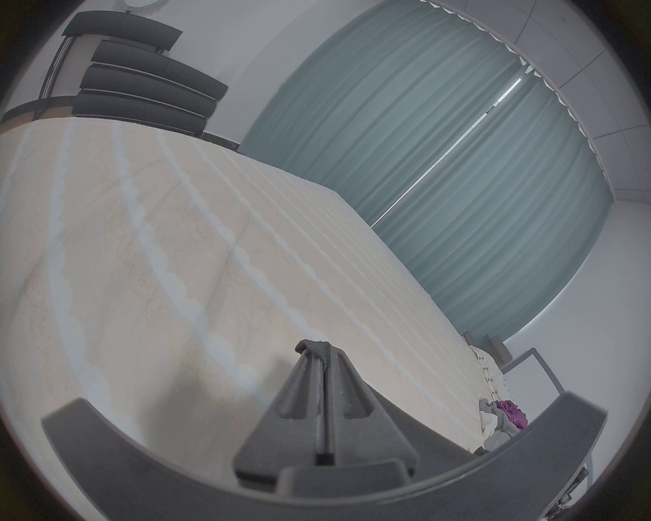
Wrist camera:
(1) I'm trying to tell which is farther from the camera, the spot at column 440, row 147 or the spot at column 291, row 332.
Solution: the spot at column 440, row 147
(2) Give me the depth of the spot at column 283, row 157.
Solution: 1.510 meters
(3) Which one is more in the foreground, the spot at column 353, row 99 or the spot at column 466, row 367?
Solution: the spot at column 466, row 367
